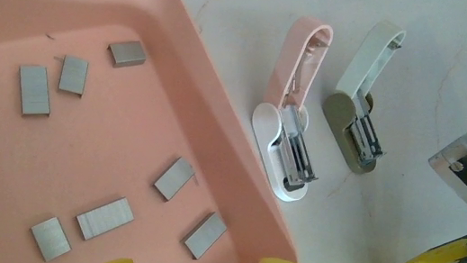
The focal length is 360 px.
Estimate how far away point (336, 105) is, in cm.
26.6
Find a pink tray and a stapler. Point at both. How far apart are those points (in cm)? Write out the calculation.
Pink tray: pixel (2, 171), depth ≈ 16.4 cm
Stapler: pixel (347, 108), depth ≈ 25.9 cm
Gap across the image ≈ 20.7 cm
Depth gap = 25.9 - 16.4 = 9.5 cm
Distance = √(gap across the image² + depth gap²) = √(20.7² + 9.5²) = 22.8 cm
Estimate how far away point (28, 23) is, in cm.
17.5
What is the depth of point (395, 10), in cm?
37.4
